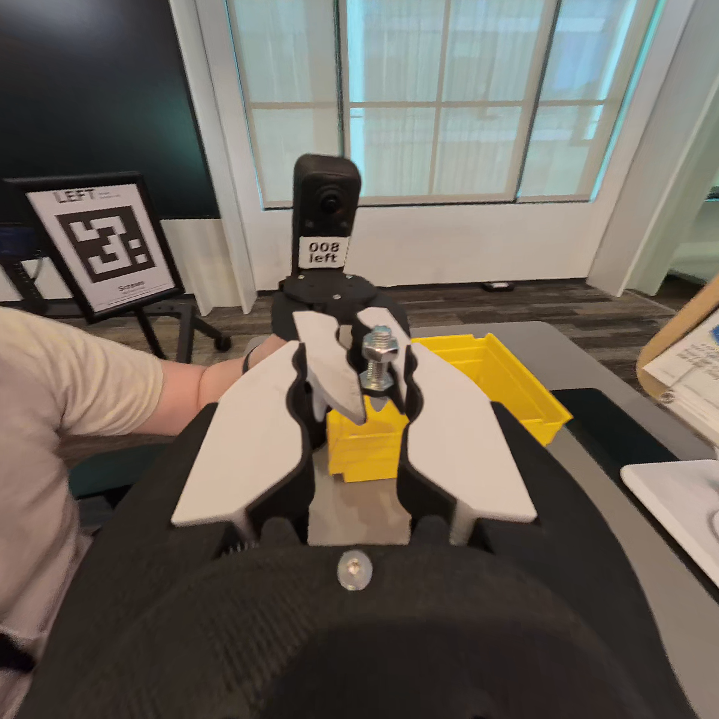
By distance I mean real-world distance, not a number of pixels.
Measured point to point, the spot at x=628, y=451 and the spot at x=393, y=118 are 280 cm apart.
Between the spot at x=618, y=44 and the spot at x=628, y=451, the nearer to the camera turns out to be the spot at x=628, y=451.
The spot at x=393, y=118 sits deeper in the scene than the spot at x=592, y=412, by 186 cm.
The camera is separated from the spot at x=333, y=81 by 223 cm.
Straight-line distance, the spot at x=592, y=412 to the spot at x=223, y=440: 61 cm.
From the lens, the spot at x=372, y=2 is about 203 cm away.
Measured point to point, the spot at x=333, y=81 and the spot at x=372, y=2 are 48 cm apart.
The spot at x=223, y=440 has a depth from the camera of 8 cm.
